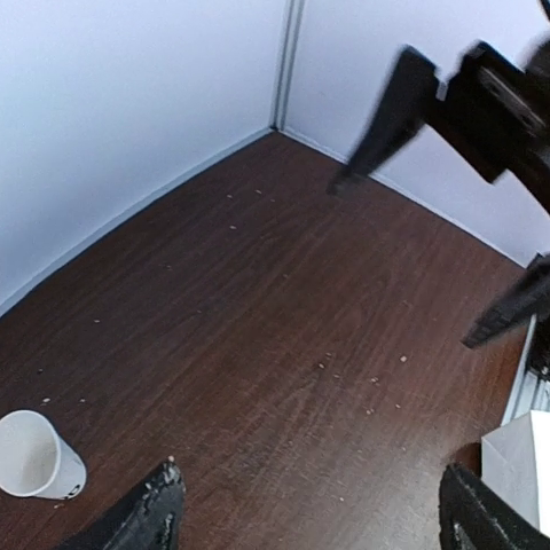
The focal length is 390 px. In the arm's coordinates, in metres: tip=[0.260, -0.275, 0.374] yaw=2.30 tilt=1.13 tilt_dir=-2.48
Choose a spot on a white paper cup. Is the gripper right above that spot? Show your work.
White paper cup: pixel (31, 463)
Where the gripper would land: (264, 539)
Error right in the picture: about -0.279 m
Error up in the picture: about 0.036 m
Picture right, in the arm's axes = (cos(yaw), sin(yaw)) = (cos(2.30), sin(2.30)) = (-0.666, 0.746)
Picture up, in the arm's axes = (-sin(yaw), cos(yaw)) = (-0.746, -0.666)
Move = error right * picture right + error up * picture up = -0.279 * (-0.666, 0.746) + 0.036 * (-0.746, -0.666) = (0.159, -0.232) m
New position = tip + move = (0.260, -0.275) + (0.159, -0.232) = (0.419, -0.507) m
Length of the move = sqrt(0.159^2 + (-0.232)^2) = 0.281 m
Lined up (within 0.02 m)? 0.281 >= 0.02, so no
